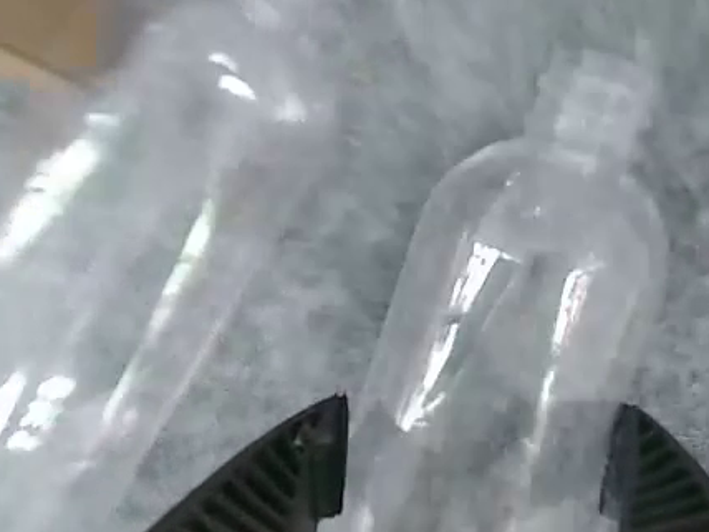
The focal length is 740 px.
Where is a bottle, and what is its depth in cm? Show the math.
Location: (37, 380)
Endpoints: (6, 211), (219, 332)
Size in pixels = sqrt((219 - 6)**2 + (332 - 211)**2) = 245 px
Real size ~ 4.7 cm
Depth = focal length * real size / size in pixels = 740 * 4.7 / 245 = 14.2 cm
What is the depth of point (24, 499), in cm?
15.4
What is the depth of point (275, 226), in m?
0.15
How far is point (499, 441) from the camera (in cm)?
14.6
